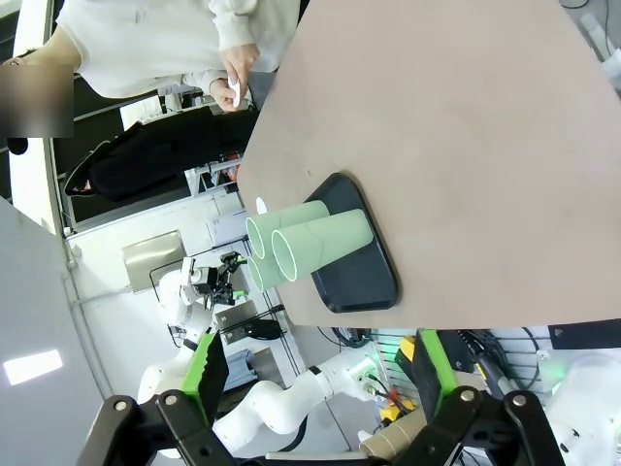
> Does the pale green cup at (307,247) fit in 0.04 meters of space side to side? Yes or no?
No
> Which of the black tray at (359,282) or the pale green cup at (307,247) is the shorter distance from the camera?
That's the pale green cup.
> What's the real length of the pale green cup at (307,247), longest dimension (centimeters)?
I'd say 16.6 centimeters.
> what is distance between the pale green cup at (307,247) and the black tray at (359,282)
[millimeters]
I get 207 millimeters.
